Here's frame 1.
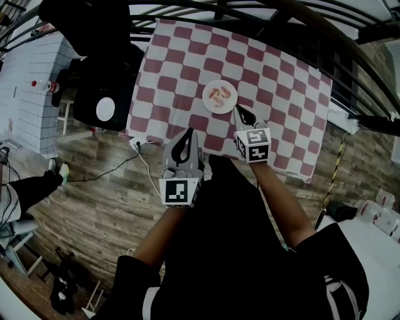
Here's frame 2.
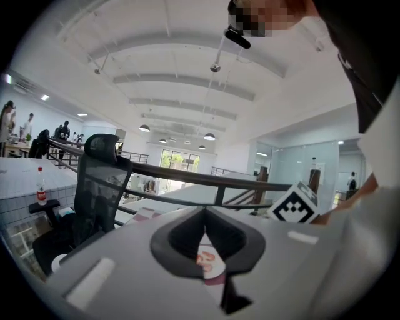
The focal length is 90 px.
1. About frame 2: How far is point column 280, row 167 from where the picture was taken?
~11.1 ft
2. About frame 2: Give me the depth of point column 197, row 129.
~18.4 ft
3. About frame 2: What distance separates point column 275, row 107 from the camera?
~6.6 ft
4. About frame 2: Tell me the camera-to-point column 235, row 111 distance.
~12.4 ft
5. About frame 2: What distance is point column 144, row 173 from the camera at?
~2.0 ft
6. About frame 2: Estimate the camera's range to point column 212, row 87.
~8.7 ft
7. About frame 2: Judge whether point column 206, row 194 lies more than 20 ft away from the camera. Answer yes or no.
no
